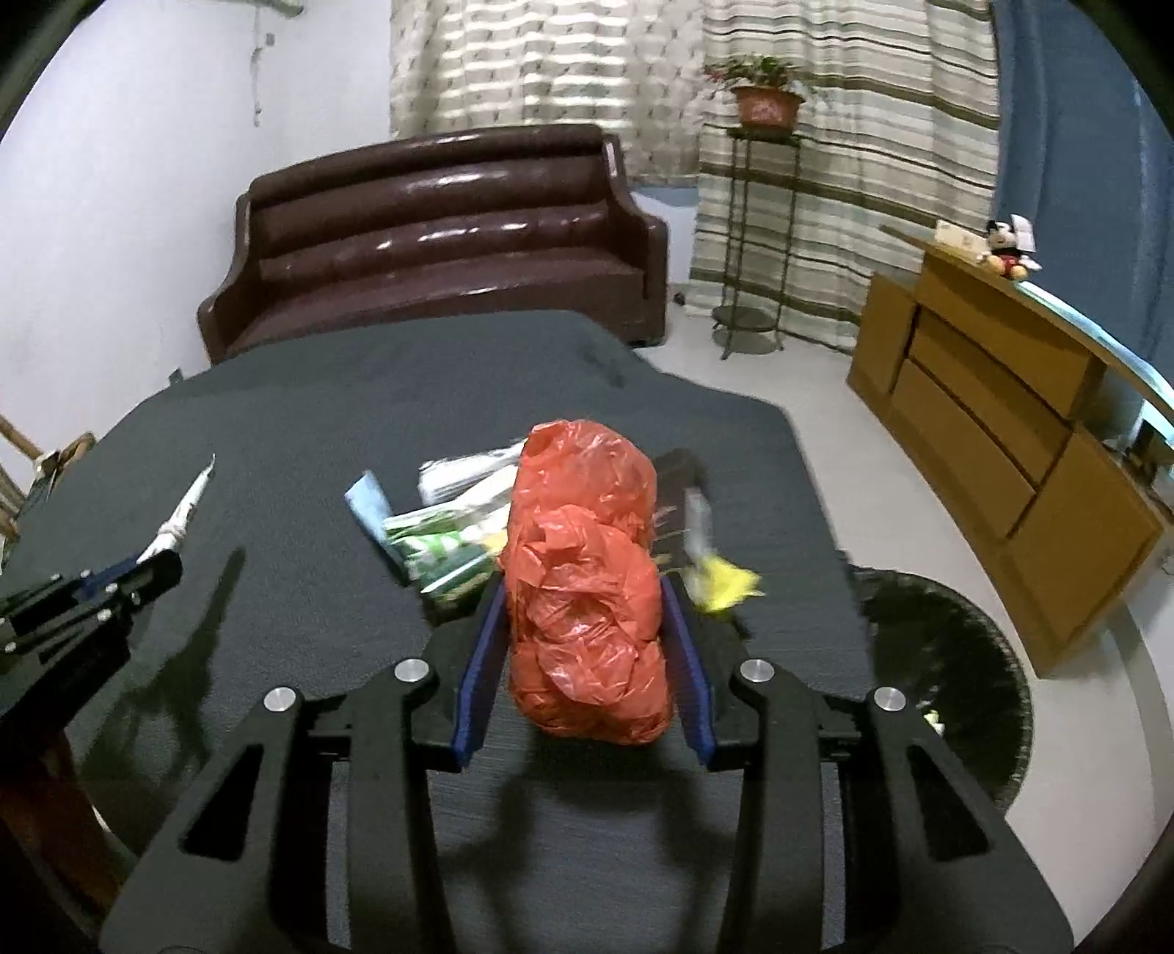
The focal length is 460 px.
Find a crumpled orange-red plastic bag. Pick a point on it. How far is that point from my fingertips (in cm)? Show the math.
Where the fingertips would meet: pixel (593, 601), depth ≈ 12.9 cm
Crumpled orange-red plastic bag: pixel (588, 566), depth ≈ 10.6 cm
Forward = object depth - fingertip depth = 10.6 - 12.9 = -2.3 cm
Right of the fingertips ≈ -0.1 cm
Down from the fingertips ≈ -1.5 cm
Total distance = √(forward² + right² + down²) = √((-2.3)² + (-0.1)² + (-1.5)²) = 2.7 cm
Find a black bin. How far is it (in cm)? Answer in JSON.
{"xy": [947, 661], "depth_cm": 28.7}
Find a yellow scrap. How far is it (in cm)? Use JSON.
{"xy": [723, 584], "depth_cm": 16.6}
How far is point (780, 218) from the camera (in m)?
1.581
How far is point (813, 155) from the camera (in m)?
1.400
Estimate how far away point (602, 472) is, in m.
0.127
